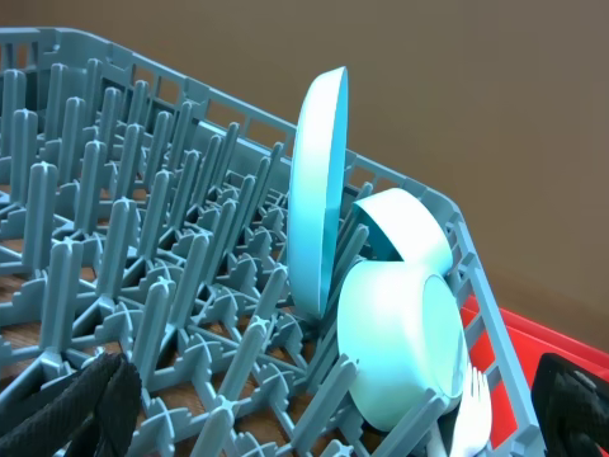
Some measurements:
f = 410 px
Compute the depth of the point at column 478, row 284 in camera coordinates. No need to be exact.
34 cm

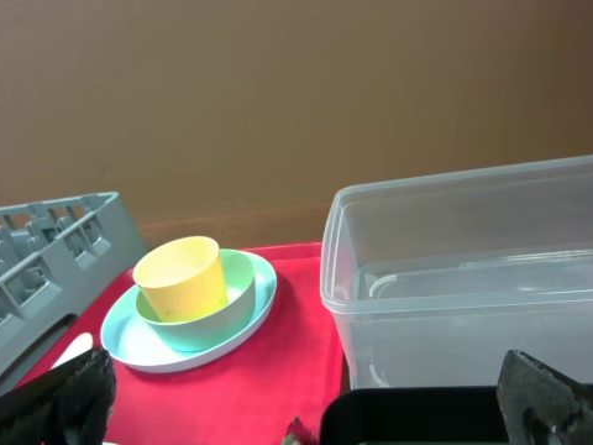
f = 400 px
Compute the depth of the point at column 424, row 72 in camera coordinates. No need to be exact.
53 cm

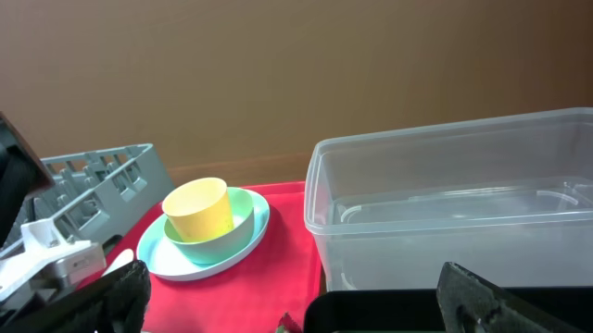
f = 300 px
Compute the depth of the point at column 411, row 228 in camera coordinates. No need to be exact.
22 cm

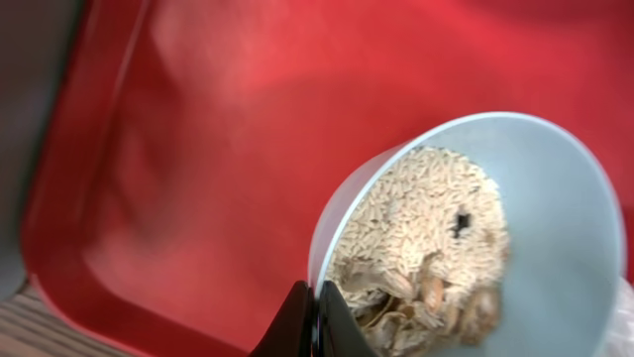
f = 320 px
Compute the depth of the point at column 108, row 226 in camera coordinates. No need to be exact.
16 cm

